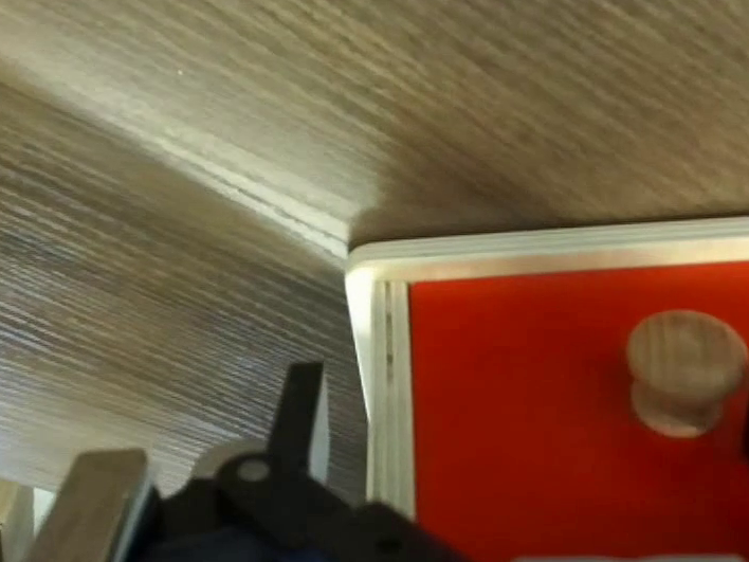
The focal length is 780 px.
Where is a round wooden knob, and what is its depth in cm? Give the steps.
Position in the image: (687, 373)
Endpoints: (644, 425), (714, 316)
Apparent size = √((714 - 644)² + (425 - 316)²) = 130 px
Actual size ≈ 2.8 cm
Depth = focal length · actual size / apparent size = 780 · 2.8 / 130 = 16.8 cm
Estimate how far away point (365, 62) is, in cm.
18.0
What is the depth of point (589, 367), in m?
0.182
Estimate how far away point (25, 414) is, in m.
0.271
